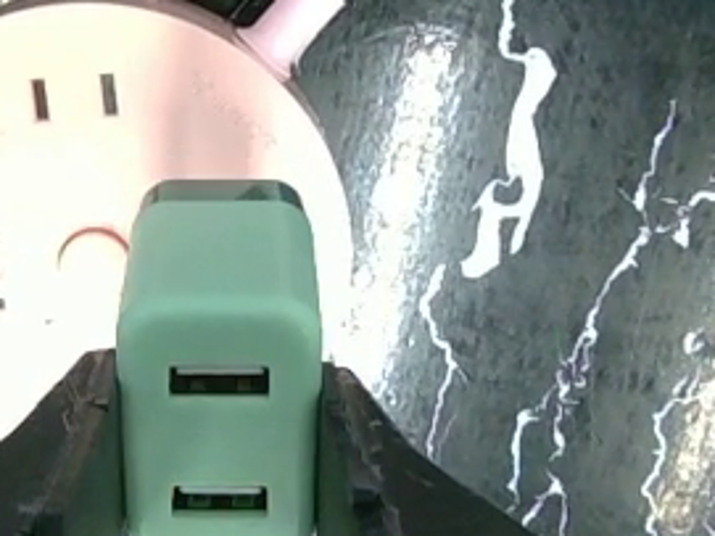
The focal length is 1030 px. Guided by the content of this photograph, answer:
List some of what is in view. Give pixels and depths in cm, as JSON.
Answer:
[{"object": "green USB charger", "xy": [222, 326], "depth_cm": 12.6}]

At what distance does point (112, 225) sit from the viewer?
0.630 feet

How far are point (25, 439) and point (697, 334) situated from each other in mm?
186

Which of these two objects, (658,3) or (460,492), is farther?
(658,3)

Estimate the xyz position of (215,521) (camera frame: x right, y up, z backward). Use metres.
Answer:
(-0.019, -0.033, -0.133)

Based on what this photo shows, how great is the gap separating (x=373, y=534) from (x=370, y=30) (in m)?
0.149

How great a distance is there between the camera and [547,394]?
0.825 feet

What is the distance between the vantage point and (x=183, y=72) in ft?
0.605

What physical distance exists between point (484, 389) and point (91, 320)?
0.322 ft

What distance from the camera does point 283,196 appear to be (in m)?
0.156

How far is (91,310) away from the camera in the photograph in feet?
0.642

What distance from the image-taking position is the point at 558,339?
247 mm

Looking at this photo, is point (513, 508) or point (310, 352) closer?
point (310, 352)

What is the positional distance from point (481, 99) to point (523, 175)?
20mm

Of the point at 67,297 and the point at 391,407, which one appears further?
the point at 391,407

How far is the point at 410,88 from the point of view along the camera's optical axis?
0.221 m

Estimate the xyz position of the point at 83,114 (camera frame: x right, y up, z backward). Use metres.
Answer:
(-0.050, 0.028, -0.184)

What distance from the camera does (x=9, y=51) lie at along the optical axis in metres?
0.178
